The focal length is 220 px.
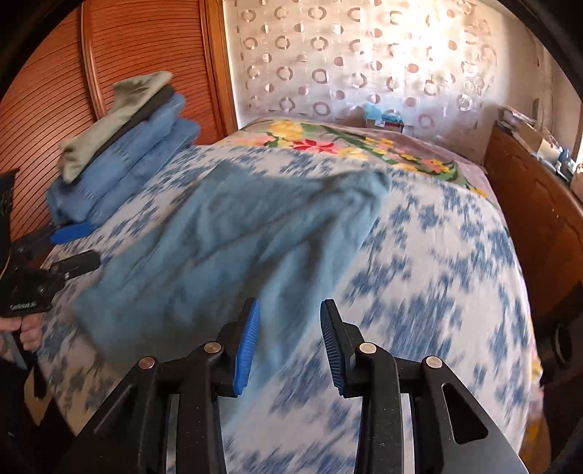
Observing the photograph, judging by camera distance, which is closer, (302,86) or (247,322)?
(247,322)

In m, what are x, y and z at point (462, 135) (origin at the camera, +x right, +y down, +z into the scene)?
(1.484, -0.981, 1.306)

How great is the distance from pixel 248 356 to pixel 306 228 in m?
0.134

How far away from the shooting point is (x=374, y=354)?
2.83 inches

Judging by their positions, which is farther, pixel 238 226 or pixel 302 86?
pixel 302 86

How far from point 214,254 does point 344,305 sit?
115mm

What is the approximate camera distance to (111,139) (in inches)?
8.86

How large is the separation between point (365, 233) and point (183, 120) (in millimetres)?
382

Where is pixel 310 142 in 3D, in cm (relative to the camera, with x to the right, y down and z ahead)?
(11.0, -54.6, 104.2)

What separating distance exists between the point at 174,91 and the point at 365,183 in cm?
34.1

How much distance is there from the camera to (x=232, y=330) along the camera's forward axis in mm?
92

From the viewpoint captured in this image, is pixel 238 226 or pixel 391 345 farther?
pixel 238 226

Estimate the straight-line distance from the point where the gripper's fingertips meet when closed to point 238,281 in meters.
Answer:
0.058

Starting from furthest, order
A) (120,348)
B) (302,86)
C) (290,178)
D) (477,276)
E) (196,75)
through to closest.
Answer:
1. (302,86)
2. (196,75)
3. (290,178)
4. (477,276)
5. (120,348)

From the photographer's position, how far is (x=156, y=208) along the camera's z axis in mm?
257

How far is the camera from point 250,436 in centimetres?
10.0

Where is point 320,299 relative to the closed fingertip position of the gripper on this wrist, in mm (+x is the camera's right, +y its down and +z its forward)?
(22, -1, 32)

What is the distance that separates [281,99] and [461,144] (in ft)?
5.493

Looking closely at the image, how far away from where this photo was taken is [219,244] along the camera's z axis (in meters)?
0.195

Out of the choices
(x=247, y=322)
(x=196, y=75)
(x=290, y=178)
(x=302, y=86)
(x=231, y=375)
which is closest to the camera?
(x=231, y=375)

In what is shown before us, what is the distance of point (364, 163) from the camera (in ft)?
0.977

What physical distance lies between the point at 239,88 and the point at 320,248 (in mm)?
2330

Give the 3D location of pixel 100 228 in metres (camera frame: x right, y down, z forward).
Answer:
(-0.272, -0.033, 0.245)

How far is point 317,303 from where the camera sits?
15.8 cm

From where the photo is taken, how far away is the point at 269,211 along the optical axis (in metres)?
0.220

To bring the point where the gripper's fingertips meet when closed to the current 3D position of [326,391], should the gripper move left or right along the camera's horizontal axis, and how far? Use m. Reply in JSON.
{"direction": "right", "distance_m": 0.022}

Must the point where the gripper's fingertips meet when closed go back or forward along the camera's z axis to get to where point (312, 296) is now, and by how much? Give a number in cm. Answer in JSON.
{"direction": "forward", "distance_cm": 3.2}
